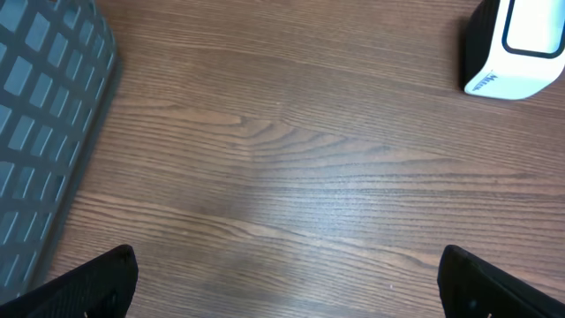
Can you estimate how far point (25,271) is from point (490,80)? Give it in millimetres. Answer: 523 millimetres
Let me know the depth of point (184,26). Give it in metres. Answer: 0.379 metres
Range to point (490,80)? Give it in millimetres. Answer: 344 millimetres
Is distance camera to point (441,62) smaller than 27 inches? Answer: Yes
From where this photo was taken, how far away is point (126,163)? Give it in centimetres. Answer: 33.4 centimetres
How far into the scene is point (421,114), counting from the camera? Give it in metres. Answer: 0.370 metres
